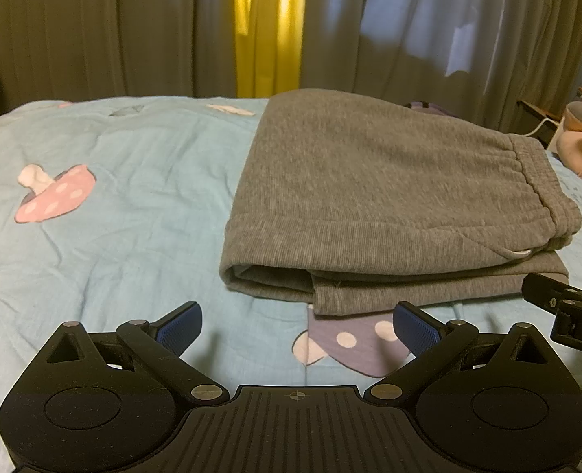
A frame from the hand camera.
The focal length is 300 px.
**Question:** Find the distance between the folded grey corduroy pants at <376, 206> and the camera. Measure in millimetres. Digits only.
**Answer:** 206

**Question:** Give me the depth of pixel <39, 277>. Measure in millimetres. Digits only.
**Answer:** 167

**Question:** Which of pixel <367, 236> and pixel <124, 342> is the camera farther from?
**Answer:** pixel <367, 236>

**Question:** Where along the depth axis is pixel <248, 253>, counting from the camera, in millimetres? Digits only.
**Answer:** 174

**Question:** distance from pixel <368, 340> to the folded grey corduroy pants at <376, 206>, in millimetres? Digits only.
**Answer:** 91

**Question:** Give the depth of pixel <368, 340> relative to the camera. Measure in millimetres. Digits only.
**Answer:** 182

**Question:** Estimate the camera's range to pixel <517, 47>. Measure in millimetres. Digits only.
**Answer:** 813

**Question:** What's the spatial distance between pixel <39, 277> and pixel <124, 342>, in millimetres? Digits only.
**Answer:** 164

